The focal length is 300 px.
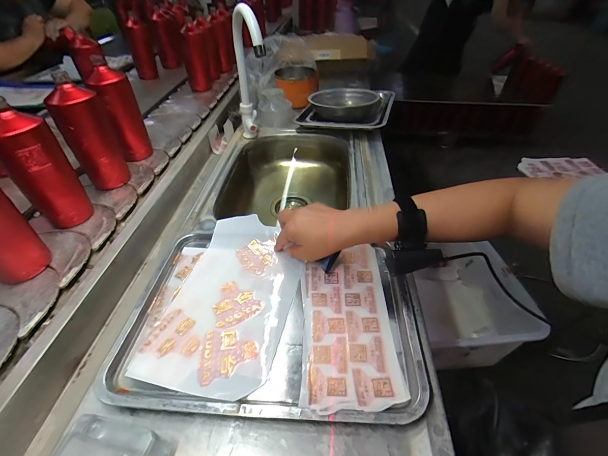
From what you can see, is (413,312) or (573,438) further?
(413,312)

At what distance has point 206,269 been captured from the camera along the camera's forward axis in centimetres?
49.4

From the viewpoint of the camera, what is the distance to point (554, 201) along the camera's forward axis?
33.5cm

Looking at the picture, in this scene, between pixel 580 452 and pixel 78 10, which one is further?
pixel 78 10

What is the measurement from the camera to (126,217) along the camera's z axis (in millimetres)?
579

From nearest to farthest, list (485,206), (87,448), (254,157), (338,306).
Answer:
(87,448)
(485,206)
(338,306)
(254,157)

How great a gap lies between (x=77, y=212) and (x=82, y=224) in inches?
0.95

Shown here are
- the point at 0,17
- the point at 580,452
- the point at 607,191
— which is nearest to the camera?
the point at 580,452

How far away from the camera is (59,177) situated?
1.696ft

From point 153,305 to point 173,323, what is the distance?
0.157 ft

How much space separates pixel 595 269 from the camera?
253mm

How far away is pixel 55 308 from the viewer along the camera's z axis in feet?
1.409

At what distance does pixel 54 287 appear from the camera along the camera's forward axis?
44.7cm

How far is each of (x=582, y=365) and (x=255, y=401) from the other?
1336 mm

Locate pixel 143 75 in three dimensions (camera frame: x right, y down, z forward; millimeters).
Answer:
(-639, -610, 1197)

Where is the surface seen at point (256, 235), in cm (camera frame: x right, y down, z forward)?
(-8.4, 1.3, 53.1)

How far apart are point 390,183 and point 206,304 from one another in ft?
1.500

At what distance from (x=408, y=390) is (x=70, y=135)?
27.63 inches

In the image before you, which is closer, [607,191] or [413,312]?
[607,191]

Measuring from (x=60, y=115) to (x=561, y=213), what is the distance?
758mm

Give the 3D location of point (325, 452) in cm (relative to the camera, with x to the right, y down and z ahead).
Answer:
(2.2, 23.1, 30.9)

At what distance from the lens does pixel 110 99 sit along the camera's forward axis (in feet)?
2.089

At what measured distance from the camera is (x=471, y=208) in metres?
0.379
